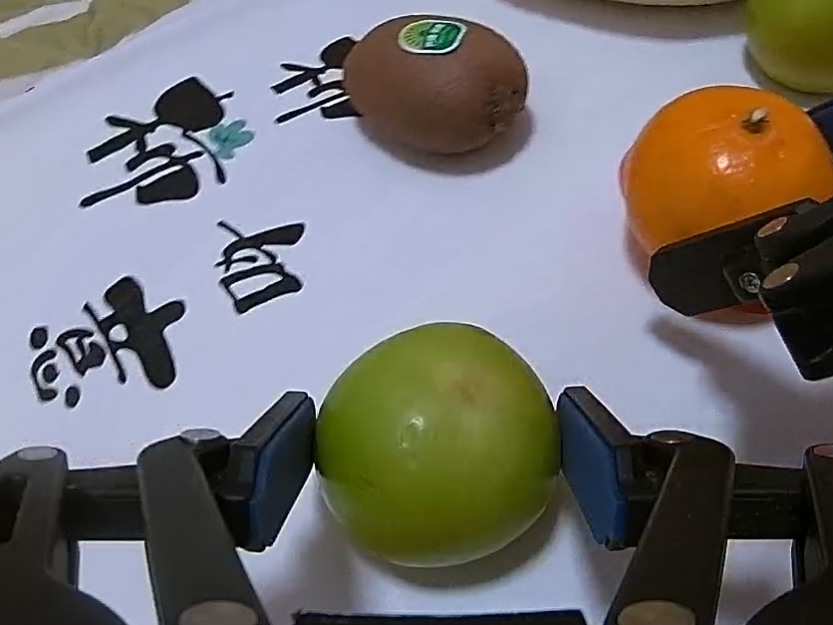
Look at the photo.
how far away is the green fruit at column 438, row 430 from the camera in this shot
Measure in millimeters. approximately 131mm
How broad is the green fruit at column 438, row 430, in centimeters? approximately 4.8cm
